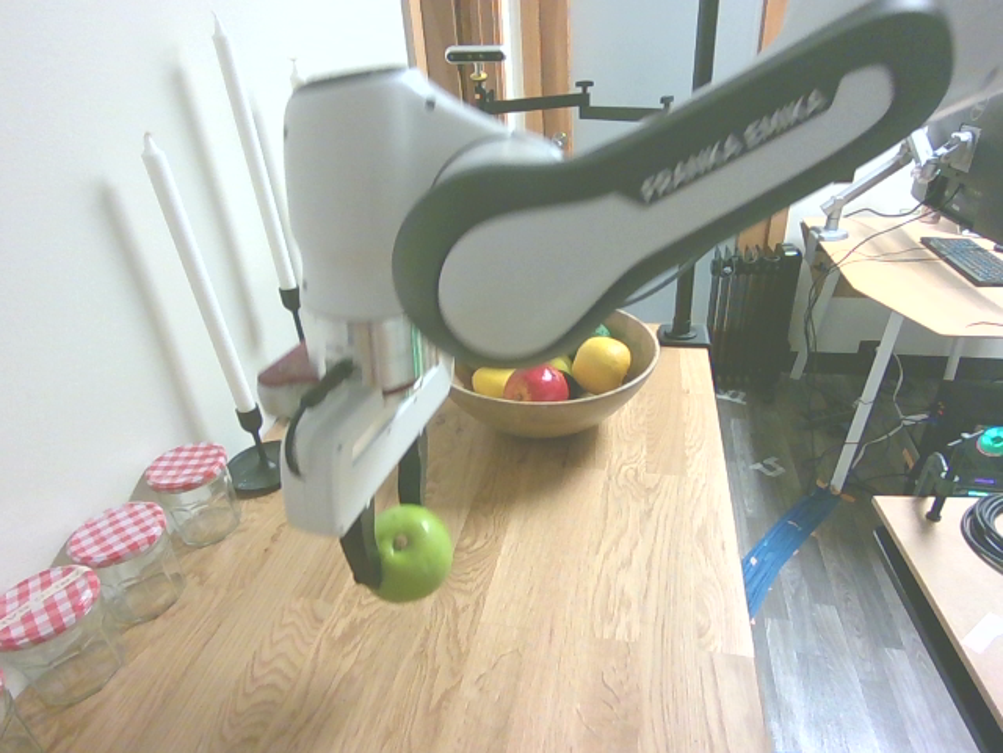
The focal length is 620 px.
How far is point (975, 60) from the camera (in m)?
0.277
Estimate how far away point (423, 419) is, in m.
0.478
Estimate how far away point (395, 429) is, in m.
0.429
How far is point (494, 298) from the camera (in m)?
0.261
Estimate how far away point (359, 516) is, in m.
0.420
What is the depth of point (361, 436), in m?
0.385
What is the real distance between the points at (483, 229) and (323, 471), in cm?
17.6
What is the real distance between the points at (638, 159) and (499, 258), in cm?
7.0
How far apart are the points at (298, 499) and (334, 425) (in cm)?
5.1
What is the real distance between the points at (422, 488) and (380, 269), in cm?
23.1
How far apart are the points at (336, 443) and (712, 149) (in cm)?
24.3
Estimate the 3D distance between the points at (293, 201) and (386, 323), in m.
0.084
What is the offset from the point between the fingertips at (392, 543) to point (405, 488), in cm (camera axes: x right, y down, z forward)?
0.8, -4.2, 1.5
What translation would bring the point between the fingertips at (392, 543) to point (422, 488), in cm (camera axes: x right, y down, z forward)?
2.2, -4.2, 1.6
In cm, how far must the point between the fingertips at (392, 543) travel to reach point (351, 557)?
5.4
